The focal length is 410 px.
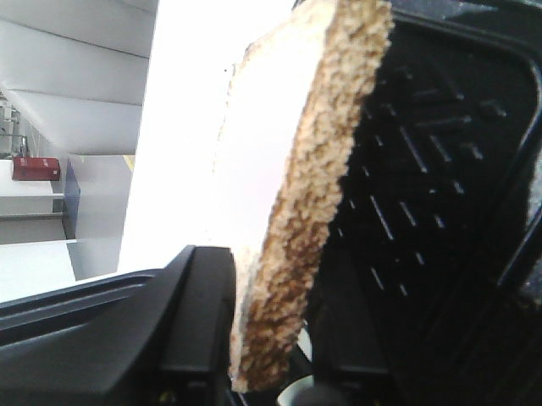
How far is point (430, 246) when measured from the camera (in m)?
0.130

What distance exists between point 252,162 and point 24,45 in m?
1.009

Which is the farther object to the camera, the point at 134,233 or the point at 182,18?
the point at 134,233

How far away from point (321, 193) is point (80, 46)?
3.394 feet

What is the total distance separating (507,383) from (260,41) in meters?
0.149

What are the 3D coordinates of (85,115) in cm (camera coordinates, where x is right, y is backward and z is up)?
(-44.0, -98.6, 16.2)

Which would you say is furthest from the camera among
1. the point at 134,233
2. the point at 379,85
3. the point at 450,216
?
the point at 134,233

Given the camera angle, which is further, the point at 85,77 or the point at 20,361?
the point at 85,77

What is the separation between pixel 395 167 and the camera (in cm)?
14.2

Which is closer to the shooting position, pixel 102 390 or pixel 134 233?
pixel 102 390

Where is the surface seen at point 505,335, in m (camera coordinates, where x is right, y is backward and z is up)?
(0.062, -0.110, -0.040)

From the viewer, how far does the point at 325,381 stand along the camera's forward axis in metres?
0.077

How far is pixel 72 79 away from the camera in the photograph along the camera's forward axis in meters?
0.979

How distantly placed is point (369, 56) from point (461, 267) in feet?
0.222

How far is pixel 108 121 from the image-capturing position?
100.9cm

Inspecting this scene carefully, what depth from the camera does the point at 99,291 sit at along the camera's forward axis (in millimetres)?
191

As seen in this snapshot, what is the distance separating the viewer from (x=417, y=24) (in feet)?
0.436

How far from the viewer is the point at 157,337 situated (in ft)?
0.241

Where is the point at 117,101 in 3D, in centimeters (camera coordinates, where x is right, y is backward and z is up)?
(-38.2, -103.3, 20.6)

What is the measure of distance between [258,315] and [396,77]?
0.299ft

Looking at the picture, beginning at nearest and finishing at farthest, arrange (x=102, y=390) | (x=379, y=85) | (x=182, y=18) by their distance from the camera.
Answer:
(x=102, y=390), (x=379, y=85), (x=182, y=18)

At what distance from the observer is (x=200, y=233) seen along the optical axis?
386 millimetres

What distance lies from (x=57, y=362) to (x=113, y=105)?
1051mm
